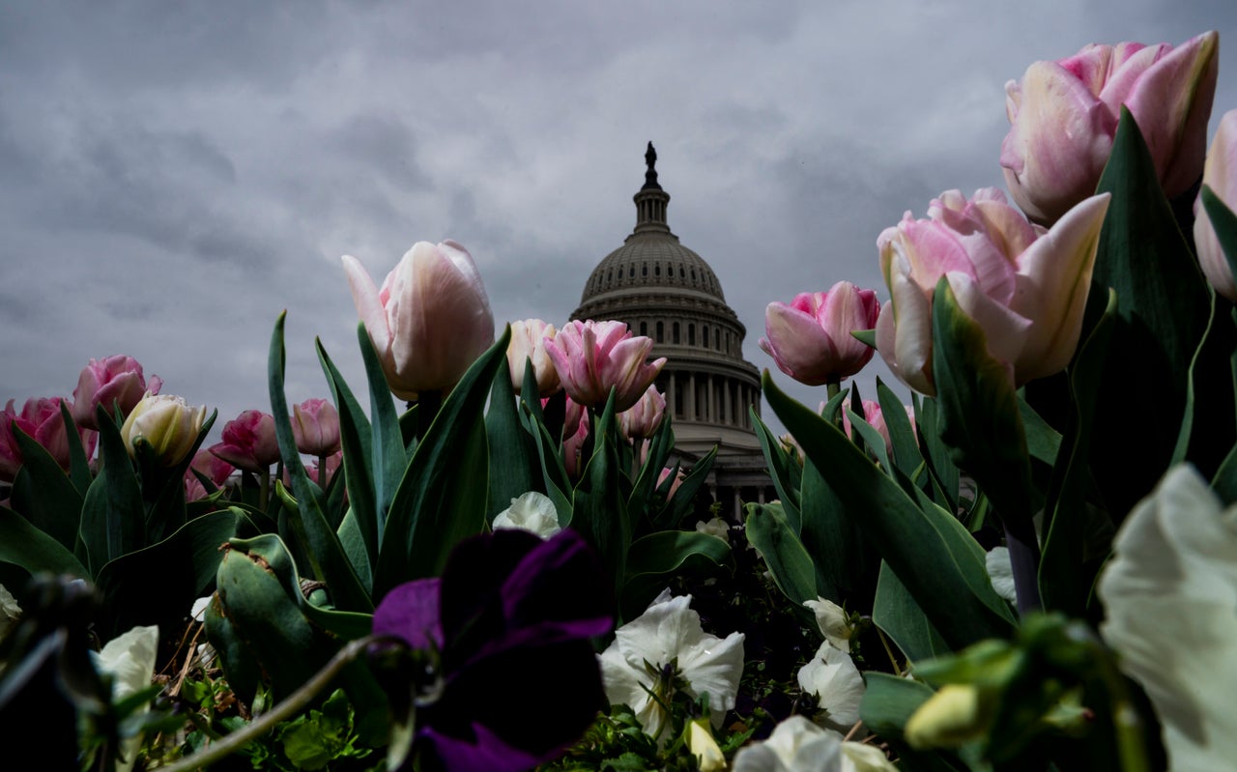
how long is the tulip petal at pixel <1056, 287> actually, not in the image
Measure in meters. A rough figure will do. 0.07 m end to end.
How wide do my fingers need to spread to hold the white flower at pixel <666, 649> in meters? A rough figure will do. About 0.06 m.
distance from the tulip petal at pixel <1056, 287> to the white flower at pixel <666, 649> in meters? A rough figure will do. I'd say 0.23 m.
